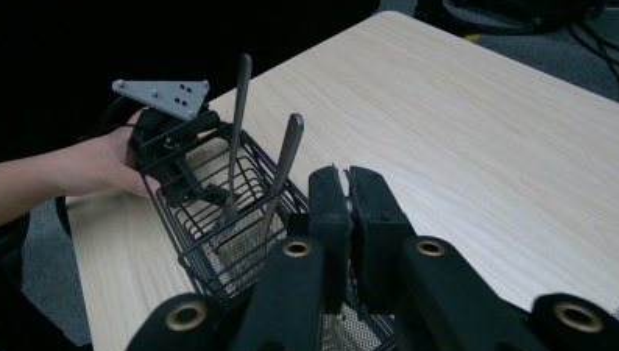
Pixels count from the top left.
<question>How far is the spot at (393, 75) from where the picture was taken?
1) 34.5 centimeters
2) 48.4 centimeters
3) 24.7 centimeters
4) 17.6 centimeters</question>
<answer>2)</answer>
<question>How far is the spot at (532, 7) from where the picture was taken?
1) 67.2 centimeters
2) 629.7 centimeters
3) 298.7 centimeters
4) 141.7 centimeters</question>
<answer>4)</answer>
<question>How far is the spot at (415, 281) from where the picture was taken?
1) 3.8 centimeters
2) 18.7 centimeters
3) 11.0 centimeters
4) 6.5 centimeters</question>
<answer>4)</answer>
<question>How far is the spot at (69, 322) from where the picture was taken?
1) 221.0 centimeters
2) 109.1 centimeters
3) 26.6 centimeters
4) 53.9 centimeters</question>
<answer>2)</answer>
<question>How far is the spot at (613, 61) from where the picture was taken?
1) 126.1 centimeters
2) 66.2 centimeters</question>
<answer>1)</answer>
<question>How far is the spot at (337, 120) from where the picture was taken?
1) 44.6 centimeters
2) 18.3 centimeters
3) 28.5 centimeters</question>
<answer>1)</answer>
